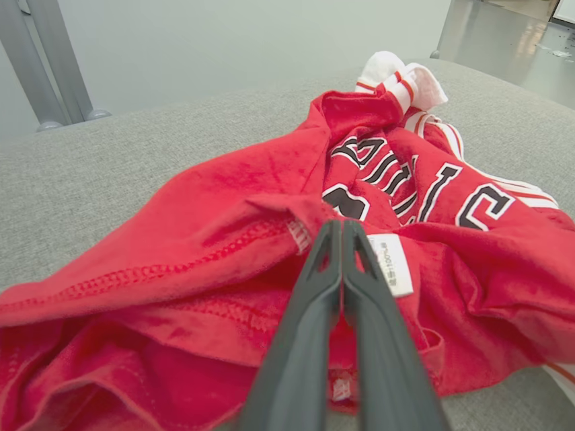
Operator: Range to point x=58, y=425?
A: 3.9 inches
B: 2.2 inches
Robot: A
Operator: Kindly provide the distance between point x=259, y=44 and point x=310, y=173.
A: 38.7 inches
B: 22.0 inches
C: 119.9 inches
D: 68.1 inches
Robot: B
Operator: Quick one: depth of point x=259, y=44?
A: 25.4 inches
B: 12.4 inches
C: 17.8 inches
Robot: A
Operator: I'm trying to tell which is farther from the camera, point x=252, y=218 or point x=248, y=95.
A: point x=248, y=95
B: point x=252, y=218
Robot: A
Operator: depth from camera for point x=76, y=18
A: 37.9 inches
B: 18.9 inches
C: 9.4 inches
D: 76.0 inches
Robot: B
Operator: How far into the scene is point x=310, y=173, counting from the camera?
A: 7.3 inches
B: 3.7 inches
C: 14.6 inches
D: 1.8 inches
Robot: A
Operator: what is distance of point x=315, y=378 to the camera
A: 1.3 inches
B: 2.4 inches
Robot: B
